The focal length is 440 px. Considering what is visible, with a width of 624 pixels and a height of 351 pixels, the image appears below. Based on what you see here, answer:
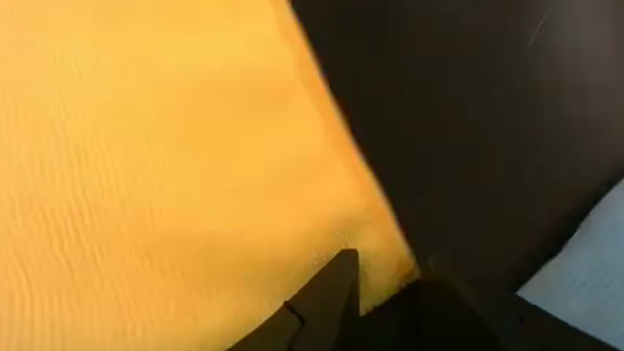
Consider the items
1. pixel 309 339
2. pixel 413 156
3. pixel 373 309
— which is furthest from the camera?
pixel 413 156

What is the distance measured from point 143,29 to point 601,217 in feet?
0.456

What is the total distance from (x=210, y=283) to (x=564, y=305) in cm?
8.8

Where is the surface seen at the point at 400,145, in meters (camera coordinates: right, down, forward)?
(0.027, -0.009, 0.130)

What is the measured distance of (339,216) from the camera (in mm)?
116

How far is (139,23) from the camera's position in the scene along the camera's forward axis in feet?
0.435

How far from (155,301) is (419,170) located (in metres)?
0.078

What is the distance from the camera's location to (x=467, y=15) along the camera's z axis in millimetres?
153

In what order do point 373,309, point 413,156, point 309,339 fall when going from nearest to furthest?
point 309,339 < point 373,309 < point 413,156

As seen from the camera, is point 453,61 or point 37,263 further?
point 453,61

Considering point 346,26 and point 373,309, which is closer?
point 373,309

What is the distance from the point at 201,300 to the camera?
10.8cm

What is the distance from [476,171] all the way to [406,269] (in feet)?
0.131

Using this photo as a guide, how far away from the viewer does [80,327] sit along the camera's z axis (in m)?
0.105

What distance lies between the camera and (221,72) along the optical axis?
12.9 centimetres

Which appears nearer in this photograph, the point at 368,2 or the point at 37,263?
the point at 37,263

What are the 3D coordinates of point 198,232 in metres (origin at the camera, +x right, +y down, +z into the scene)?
(-0.028, 0.014, 0.112)

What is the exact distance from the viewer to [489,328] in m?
0.065

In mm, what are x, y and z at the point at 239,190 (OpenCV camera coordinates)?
(-19, 4, 117)

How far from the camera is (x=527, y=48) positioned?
0.486 ft

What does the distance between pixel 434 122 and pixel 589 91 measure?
5.8 centimetres

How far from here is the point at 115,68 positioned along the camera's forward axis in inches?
5.00
